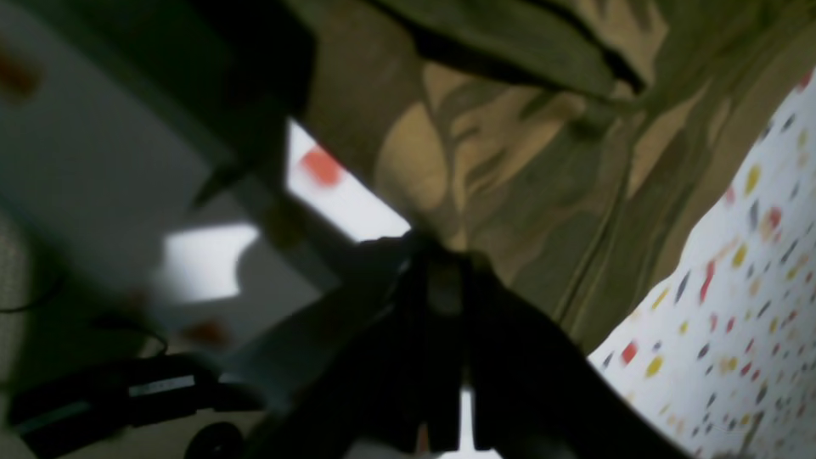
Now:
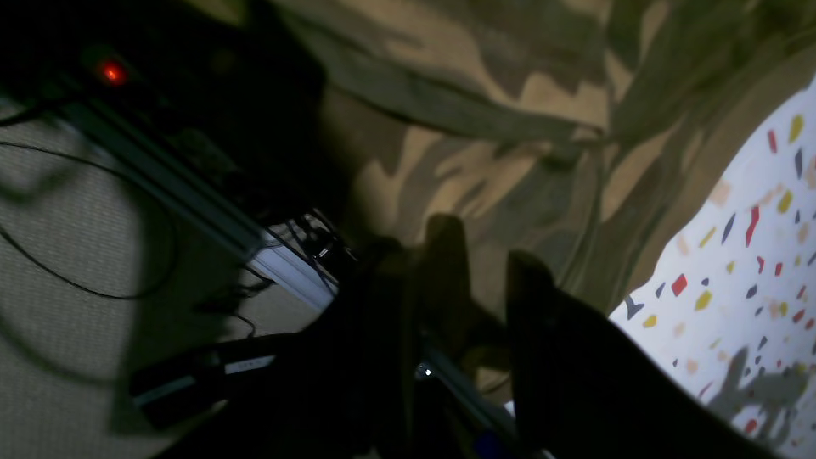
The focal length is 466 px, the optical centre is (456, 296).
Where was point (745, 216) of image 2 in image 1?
[699, 274]
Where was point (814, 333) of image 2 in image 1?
[759, 383]
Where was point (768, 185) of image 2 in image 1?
[724, 238]
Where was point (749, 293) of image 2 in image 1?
[701, 353]
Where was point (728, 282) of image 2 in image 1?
[681, 343]
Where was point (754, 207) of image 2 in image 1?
[709, 263]
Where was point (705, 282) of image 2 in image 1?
[656, 346]
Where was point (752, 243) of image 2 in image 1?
[706, 300]
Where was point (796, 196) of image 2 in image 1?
[750, 249]
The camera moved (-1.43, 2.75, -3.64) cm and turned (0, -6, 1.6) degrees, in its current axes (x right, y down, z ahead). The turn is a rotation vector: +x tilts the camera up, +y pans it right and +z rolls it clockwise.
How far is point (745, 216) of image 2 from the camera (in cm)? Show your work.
Same point in image 1: (699, 274)
Lens distortion: small
With the camera's turn undone = (699, 274) rotated by (0, 6, -1.6) degrees = (764, 265)
Shift in y = 265 − 216 = 49 px
Pixels from centre = 265 − 296 = -31 px
Depth = (focal length × move down − pixels from centre × move ahead) ÷ shift = (466 × 2.75 − (-31) × (-3.64)) ÷ 49 = (1281.5 − 112.84) ÷ 49 = 1168.66 ÷ 49 = 23.9 cm
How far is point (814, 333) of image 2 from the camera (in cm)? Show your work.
Same point in image 1: (759, 383)
Lens distortion: small
With the camera's turn undone = (759, 383) rotated by (0, 6, -1.6) degrees = (836, 380)
Shift in y = 380 − 333 = 47 px
Pixels from centre = 380 − 296 = 84 px
Depth = (focal length × move down − pixels from centre × move ahead) ÷ shift = (466 × 2.75 − 84 × (-3.64)) ÷ 47 = (1281.5 − (-305.76)) ÷ 47 = 1587.26 ÷ 47 = 33.8 cm
